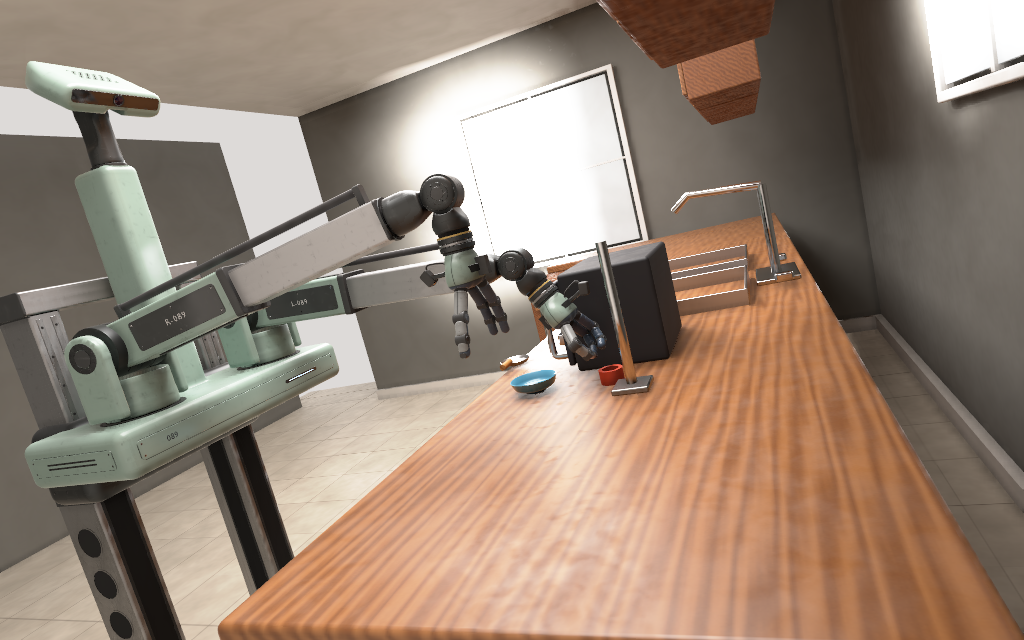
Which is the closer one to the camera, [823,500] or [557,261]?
[823,500]

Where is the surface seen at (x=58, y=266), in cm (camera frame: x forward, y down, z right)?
(422.0, -36.8, -311.7)

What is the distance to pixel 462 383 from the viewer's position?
522.5 centimetres

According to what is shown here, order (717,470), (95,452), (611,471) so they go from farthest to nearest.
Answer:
(95,452)
(611,471)
(717,470)

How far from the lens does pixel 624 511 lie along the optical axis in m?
0.709

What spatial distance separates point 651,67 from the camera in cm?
416.3

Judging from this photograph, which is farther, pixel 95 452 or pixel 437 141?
pixel 437 141

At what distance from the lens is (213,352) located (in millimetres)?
1557

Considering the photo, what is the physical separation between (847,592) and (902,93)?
107.28 inches

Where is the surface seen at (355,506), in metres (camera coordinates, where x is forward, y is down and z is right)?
(0.921, 0.280, -0.235)

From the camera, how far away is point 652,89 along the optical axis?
419.3 cm

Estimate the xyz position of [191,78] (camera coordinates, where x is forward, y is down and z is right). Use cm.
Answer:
(369.7, -145.4, -193.0)

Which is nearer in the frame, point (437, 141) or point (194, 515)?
point (194, 515)

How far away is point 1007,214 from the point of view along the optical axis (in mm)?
1718

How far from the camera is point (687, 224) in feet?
14.168

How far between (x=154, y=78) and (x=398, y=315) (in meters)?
2.483

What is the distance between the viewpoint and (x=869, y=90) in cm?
315.8

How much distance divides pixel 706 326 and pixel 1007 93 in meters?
1.011

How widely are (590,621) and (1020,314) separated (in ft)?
6.125

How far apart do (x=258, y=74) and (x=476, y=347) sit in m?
2.539

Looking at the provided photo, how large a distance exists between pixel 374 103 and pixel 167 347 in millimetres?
4264

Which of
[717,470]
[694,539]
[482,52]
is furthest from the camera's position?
[482,52]

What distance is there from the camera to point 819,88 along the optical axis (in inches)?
151.74
